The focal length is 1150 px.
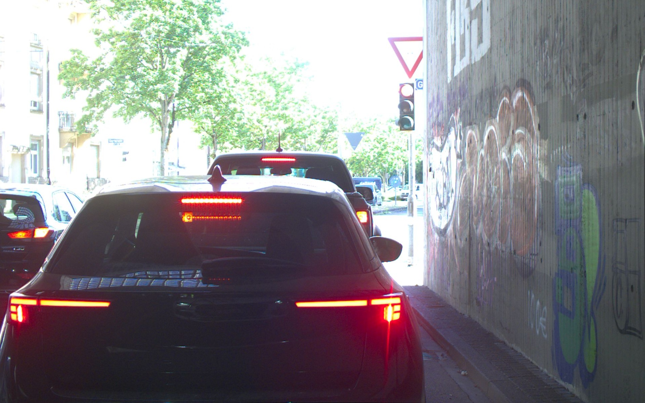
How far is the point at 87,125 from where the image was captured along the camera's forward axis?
58.1 meters

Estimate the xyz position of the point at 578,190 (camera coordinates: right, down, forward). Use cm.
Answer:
(172, -4, 766)

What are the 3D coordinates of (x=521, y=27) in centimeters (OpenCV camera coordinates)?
(169, -142, 969)

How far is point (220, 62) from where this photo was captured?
5629 cm

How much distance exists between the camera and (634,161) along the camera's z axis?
6.44m

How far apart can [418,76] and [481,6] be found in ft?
26.1

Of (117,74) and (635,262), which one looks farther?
(117,74)

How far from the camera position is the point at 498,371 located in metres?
8.83

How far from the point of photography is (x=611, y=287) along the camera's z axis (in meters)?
6.91

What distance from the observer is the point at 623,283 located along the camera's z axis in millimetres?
6661

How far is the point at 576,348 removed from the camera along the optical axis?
7680mm

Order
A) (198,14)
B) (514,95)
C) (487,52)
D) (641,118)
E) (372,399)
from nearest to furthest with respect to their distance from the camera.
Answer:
(372,399) < (641,118) < (514,95) < (487,52) < (198,14)

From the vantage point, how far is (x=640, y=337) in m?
6.43

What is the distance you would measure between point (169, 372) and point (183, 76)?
50.4 m

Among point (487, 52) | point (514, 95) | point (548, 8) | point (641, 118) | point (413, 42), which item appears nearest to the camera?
point (641, 118)

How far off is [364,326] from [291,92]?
76091 millimetres

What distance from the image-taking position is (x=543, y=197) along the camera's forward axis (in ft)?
29.1

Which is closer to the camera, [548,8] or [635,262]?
[635,262]

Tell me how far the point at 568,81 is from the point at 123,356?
15.2 ft

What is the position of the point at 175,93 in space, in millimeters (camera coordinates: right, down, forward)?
(-7339, -5230, 58387)

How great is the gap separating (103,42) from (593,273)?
54.9 m

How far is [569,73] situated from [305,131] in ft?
229

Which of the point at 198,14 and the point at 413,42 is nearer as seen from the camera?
the point at 413,42
